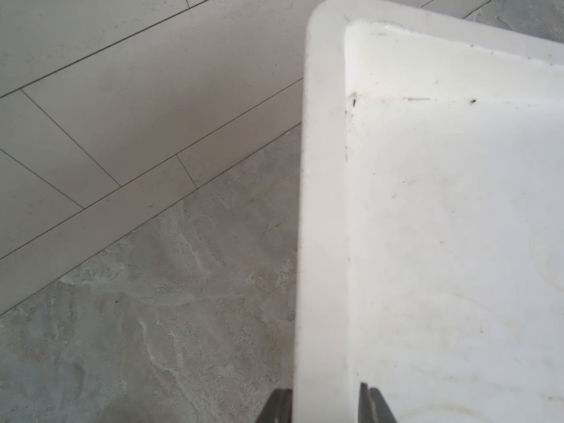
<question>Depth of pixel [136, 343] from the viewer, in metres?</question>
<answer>approx. 0.347 metres</answer>
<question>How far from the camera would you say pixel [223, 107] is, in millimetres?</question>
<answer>approx. 345 millimetres</answer>
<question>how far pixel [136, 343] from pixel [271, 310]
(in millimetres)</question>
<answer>approx. 136 millimetres</answer>
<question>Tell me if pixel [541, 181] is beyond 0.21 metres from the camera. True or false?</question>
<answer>false</answer>
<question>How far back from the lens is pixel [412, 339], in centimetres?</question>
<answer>approx. 10.4 centimetres</answer>
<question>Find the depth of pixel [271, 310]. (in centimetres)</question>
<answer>approx. 34.8 centimetres</answer>
